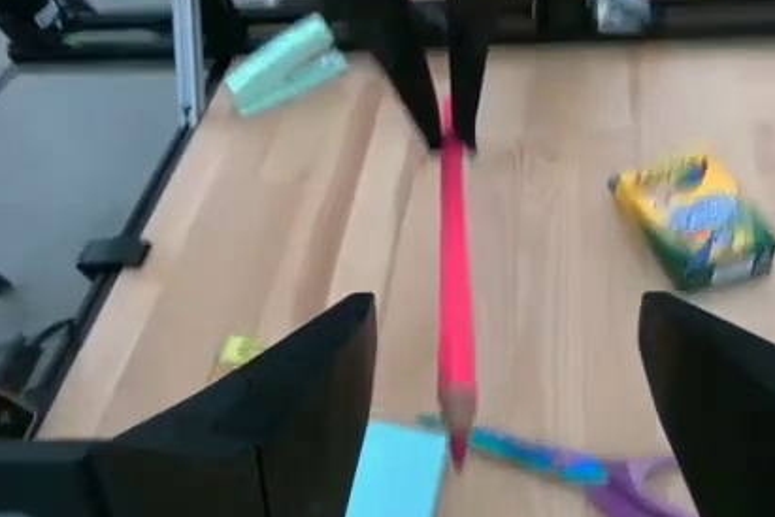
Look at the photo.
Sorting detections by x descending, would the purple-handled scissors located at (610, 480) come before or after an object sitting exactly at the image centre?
Before.
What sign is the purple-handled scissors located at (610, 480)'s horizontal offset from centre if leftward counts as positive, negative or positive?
Negative.
